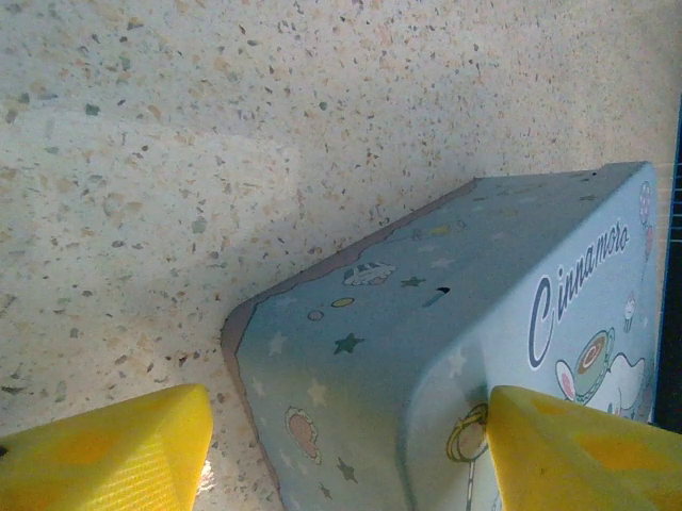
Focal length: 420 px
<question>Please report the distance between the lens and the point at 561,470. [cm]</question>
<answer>6.3 cm or so.</answer>
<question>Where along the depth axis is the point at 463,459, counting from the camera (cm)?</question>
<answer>It's roughly 8.8 cm from the lens.</answer>
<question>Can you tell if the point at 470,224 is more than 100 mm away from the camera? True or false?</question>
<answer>True</answer>
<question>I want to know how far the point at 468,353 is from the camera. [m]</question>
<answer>Close to 0.086 m.</answer>
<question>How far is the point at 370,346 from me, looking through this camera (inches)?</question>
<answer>The point at 370,346 sits about 3.5 in away.</answer>
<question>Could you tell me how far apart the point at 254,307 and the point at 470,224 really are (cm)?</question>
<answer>8.2 cm or so.</answer>
